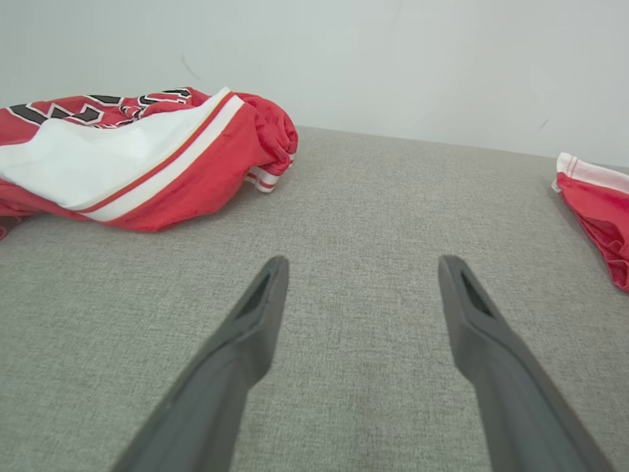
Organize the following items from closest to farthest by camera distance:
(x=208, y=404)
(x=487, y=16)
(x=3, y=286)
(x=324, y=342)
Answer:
(x=208, y=404), (x=324, y=342), (x=3, y=286), (x=487, y=16)

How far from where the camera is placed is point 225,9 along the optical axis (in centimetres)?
55.2

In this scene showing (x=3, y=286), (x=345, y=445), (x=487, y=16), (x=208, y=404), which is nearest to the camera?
(x=208, y=404)

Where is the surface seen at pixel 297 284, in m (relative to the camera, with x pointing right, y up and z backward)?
(-0.010, -0.027, -0.214)

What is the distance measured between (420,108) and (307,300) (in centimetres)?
47.2

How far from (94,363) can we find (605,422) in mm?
242

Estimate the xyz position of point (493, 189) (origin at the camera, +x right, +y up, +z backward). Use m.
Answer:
(0.156, 0.041, -0.313)

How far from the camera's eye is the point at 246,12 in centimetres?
55.0

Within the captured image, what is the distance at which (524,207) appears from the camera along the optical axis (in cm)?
28.9

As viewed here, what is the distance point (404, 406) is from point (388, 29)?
0.531 m

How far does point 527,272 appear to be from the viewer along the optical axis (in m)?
0.223

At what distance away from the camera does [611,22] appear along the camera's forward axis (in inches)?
18.92

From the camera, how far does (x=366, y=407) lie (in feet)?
0.528

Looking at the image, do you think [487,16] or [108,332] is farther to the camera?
[487,16]

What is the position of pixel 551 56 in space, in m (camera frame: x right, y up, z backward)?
(0.347, 0.265, -0.514)

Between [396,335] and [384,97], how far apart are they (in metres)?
0.477

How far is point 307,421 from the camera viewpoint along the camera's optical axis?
0.517 ft

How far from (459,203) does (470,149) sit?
0.162m

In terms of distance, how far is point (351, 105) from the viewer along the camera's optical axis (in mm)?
591

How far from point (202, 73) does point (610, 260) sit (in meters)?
0.587

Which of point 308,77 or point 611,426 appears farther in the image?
point 308,77

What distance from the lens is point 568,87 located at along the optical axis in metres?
0.530

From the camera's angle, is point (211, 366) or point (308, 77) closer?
point (211, 366)
